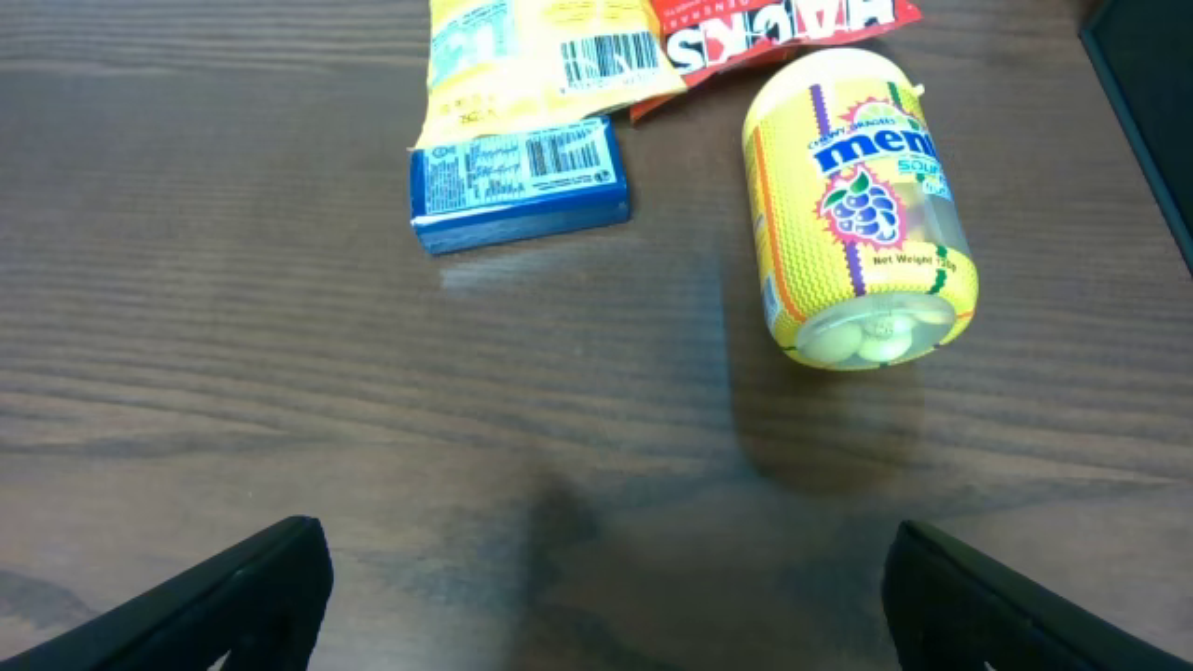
**Question:** A person stands opposite the camera, facing it. Is 'reach left from the blue Oreo pack @ x=519, y=185' the right advice for getting the red snack packet @ x=722, y=34?
(A) no
(B) yes
**Answer:** (B) yes

**Question:** Is the list [the yellow packet @ x=541, y=64, the red snack packet @ x=722, y=34] already sorted by image x from smallest to largest, with x growing rightward?
(A) yes
(B) no
**Answer:** (A) yes

